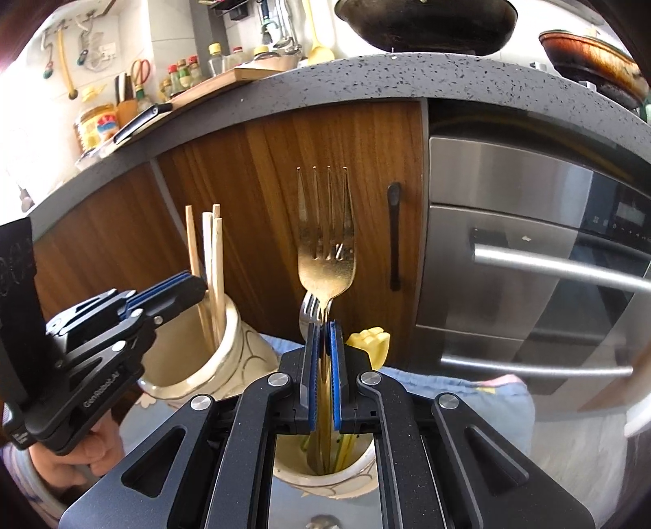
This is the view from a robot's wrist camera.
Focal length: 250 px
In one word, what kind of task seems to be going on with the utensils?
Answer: Sorting
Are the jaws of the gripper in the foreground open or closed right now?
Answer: Closed on a fork
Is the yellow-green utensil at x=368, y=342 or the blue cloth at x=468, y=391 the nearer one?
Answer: The yellow-green utensil.
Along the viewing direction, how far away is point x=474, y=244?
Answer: Around 223 millimeters.
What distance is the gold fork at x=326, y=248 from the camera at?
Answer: Around 127 millimeters.
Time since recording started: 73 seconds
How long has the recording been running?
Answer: 73 seconds
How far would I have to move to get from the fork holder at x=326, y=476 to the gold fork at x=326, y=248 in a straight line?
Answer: Around 117 millimeters.
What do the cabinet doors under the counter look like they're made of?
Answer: Brown wood
